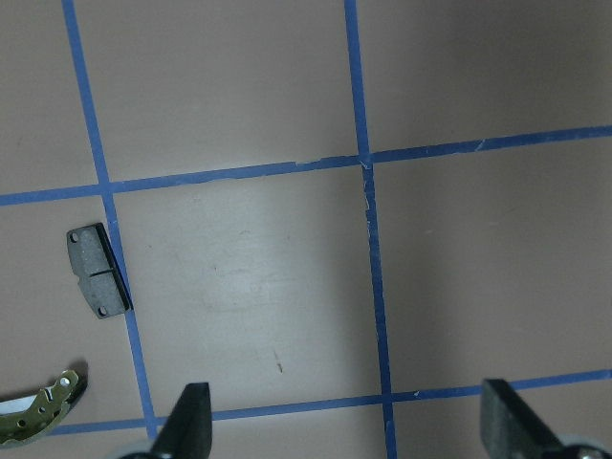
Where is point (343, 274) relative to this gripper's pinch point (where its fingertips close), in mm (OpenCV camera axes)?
(21, -16, 262)

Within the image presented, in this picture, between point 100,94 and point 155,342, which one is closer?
point 100,94

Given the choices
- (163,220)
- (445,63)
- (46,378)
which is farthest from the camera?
(46,378)

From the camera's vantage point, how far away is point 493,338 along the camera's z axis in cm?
43.3

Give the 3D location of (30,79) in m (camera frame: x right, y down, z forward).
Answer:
(-0.246, -0.134, 0.391)

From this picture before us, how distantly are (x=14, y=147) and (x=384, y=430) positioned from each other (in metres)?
0.446

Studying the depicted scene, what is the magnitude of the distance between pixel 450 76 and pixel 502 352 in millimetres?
267

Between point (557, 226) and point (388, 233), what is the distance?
6.15 inches

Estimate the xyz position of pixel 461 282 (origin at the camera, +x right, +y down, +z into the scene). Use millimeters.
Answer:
(146, 49, 423)

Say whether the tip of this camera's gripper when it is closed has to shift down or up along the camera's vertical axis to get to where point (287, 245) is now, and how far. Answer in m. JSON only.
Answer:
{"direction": "up", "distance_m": 0.044}

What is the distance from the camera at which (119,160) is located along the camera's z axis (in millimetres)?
403

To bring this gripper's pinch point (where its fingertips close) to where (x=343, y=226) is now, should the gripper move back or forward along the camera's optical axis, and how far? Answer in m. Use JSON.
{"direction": "forward", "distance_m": 0.253}

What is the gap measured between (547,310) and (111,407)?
44.3 centimetres

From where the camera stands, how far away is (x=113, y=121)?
0.397 metres

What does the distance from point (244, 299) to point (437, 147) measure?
0.751 feet

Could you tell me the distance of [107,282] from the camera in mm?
413

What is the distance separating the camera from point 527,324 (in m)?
0.430

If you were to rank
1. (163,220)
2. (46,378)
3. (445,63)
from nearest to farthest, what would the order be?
(445,63) → (163,220) → (46,378)

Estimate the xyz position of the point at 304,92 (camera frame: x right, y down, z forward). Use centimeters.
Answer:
(-0.4, -12.3, 39.1)

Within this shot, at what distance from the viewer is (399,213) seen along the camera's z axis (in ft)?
1.348

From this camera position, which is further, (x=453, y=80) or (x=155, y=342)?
(x=155, y=342)

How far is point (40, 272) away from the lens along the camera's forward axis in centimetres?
42.3

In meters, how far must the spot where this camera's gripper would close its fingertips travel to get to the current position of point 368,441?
0.337

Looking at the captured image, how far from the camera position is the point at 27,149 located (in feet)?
1.318

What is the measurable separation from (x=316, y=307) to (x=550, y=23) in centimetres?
32.5

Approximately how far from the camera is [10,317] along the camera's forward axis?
431 millimetres

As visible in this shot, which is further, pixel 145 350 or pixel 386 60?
pixel 145 350
